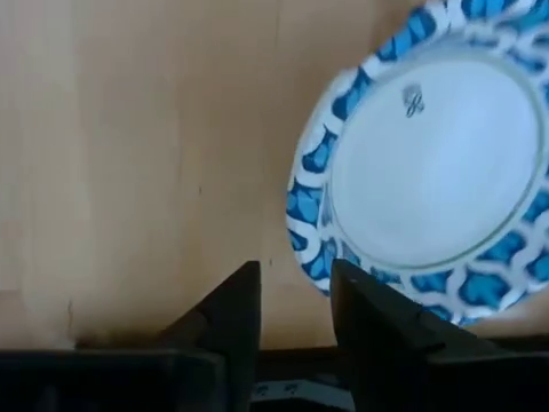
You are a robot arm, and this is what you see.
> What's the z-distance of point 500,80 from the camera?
It's about 208 millimetres away.
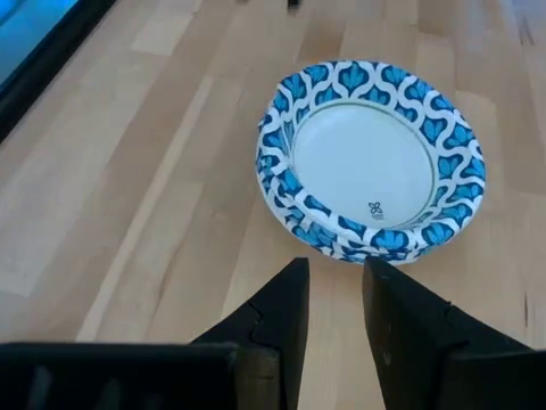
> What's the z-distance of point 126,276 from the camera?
It's about 296 millimetres away.
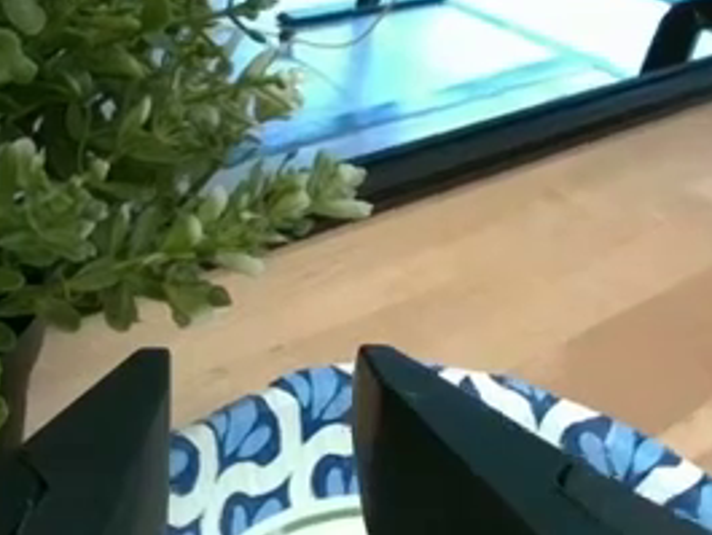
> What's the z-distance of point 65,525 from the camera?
It's about 60 millimetres away.
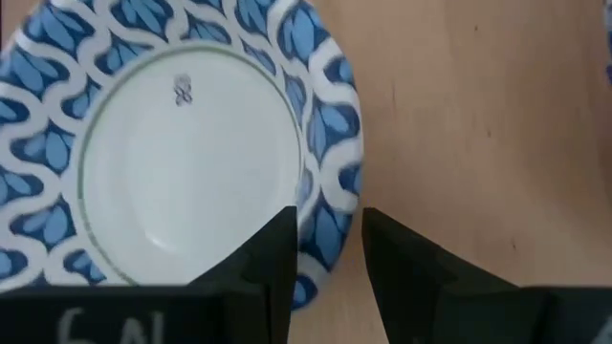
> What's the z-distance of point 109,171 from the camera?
It's about 175 millimetres away.
